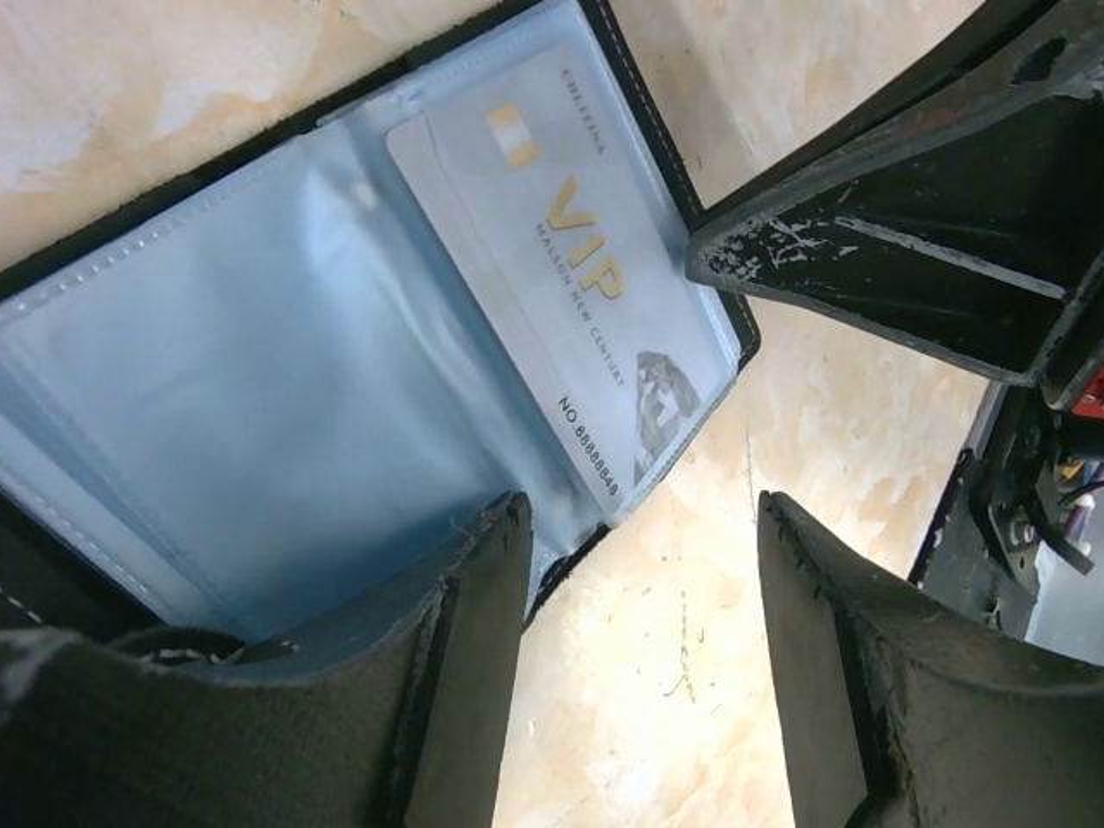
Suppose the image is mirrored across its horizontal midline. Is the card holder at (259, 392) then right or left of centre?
left
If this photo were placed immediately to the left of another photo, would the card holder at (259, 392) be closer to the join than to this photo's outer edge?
no
